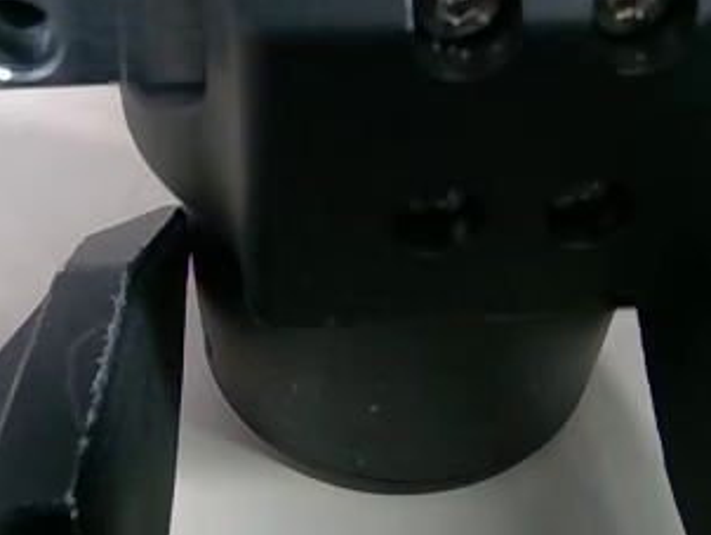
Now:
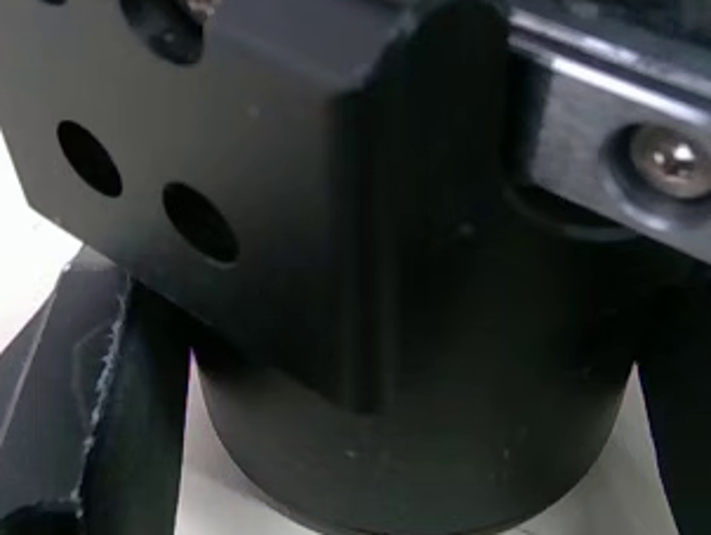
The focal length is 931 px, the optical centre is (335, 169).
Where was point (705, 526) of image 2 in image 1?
on the gripper
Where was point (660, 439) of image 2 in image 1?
on the gripper
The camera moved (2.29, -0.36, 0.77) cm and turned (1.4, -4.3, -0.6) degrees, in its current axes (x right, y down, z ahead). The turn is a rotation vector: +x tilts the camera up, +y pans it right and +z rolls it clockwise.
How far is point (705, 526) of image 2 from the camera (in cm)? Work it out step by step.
Match in image 1: it moves with the camera, so can't triangulate
Depth by eye ≈ 7.4 cm
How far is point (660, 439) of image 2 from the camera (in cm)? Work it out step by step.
Match in image 1: it moves with the camera, so can't triangulate
Depth by eye ≈ 8.0 cm
